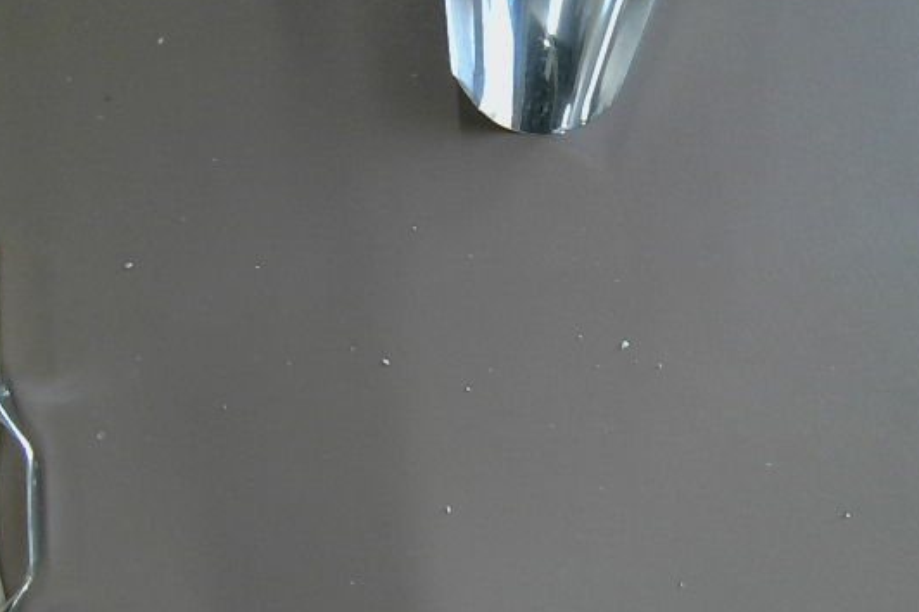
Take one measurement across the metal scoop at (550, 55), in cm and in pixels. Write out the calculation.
True size ≈ 7.2 cm
Opposite edges: (449, 55), (633, 55)
Size in pixels = 633 - 449 = 184 px
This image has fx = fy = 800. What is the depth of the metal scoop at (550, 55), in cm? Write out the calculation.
Depth = focal length · true size / size in pixels = 800 · 7.2 / 184 = 31.3 cm
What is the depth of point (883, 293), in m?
0.339
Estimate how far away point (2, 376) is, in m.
0.347
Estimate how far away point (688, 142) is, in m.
0.337
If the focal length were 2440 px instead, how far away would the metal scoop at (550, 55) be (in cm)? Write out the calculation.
Depth = focal length · true size / size in pixels = 2440 · 7.2 / 184 = 95.5 cm
